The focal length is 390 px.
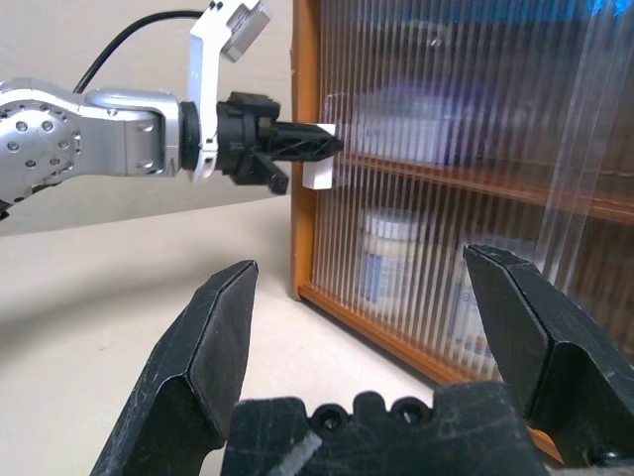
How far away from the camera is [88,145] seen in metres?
0.234

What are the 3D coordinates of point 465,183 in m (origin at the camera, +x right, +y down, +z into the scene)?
(0.095, -0.032, 0.245)

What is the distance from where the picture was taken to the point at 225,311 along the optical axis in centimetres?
8.3

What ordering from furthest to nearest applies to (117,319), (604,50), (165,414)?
(117,319) > (604,50) > (165,414)

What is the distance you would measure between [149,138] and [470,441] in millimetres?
251

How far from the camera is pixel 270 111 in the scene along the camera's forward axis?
281 millimetres

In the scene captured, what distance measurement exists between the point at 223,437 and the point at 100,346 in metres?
0.276

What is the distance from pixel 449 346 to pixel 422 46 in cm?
20.6

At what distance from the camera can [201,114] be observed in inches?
10.00

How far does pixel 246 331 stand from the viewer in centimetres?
9.6

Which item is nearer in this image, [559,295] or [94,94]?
[559,295]

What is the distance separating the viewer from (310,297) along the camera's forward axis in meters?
0.381

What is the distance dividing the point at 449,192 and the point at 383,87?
93 millimetres

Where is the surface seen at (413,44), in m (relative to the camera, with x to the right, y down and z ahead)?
(0.066, -0.127, 0.259)

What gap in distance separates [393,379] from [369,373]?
0.018 meters

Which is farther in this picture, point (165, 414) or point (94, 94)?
point (94, 94)

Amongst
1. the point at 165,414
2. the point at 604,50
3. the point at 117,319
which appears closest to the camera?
the point at 165,414

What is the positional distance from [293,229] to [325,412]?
1.035 ft

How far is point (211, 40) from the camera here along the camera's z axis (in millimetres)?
247

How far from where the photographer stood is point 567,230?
0.679ft

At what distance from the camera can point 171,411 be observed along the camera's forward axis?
0.064m

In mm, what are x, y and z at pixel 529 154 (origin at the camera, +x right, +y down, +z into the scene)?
(120, -45, 216)
